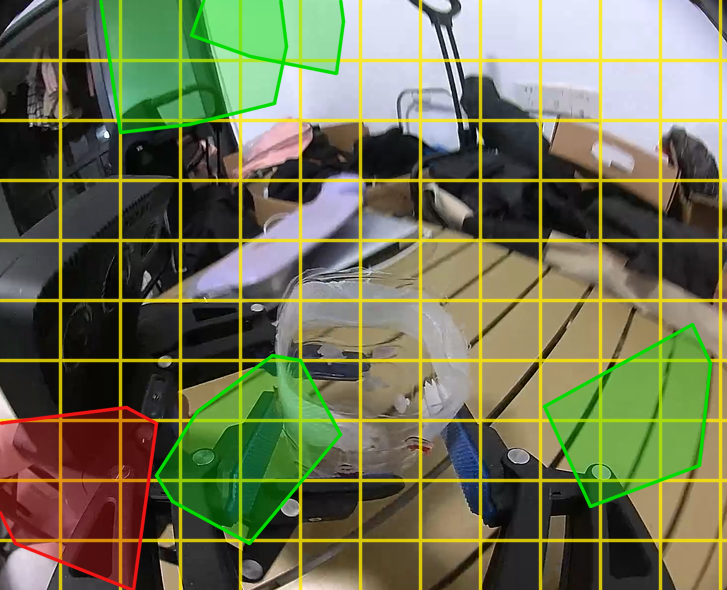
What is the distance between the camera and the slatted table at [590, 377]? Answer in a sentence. I'd estimate 19.1 cm.
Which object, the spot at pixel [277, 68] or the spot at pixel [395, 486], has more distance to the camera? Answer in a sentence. The spot at pixel [277, 68] is further.
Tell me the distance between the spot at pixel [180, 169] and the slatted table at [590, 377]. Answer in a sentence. It comes to 117.6 cm.
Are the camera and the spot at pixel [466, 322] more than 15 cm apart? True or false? true
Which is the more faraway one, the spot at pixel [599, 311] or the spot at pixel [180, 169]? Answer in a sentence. The spot at pixel [180, 169] is farther.
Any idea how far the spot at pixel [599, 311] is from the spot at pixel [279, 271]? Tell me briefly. Around 32.9 cm, point to point.
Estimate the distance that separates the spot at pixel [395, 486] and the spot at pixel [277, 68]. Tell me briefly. Just about 186.1 cm.
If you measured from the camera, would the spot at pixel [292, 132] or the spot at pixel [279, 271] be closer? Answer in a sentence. The spot at pixel [279, 271] is closer to the camera.
